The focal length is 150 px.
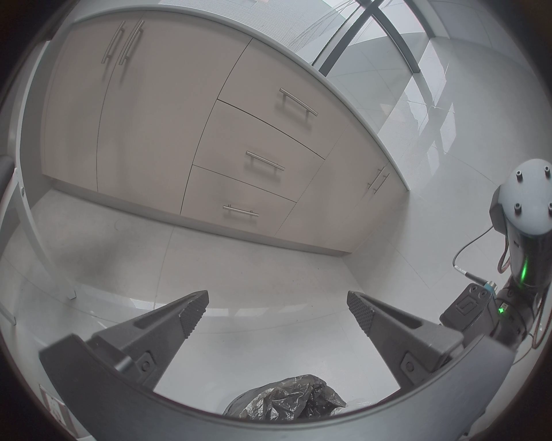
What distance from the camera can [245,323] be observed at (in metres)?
0.454

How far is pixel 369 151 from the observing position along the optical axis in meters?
0.590

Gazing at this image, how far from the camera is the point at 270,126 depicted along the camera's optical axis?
0.434m

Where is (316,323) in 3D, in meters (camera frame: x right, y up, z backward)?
(0.188, -0.474, -0.584)

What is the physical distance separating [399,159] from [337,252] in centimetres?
93.7

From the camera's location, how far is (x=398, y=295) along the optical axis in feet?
2.512

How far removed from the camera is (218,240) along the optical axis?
70.6cm

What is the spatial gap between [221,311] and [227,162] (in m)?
0.517

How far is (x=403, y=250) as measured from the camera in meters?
0.819

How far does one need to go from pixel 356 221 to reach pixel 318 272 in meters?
0.413

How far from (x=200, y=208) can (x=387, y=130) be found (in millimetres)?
1623

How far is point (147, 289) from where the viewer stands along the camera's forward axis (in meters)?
0.358

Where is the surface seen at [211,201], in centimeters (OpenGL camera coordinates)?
(-25.2, 7.6, -54.7)

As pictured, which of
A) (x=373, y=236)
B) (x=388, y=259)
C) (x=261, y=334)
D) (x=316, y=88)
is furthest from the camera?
(x=373, y=236)

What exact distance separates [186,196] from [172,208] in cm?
8.4

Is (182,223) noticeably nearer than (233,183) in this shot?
No

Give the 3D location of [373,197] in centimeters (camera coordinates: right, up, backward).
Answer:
(59.7, 14.2, -80.2)

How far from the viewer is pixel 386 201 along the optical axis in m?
0.870

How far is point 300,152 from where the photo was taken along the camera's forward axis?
522 millimetres

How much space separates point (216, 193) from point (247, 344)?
0.546 m

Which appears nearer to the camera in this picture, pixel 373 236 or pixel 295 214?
pixel 295 214

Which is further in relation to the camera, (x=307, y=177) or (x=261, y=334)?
(x=307, y=177)

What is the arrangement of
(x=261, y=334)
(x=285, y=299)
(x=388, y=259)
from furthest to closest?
(x=388, y=259) > (x=285, y=299) > (x=261, y=334)
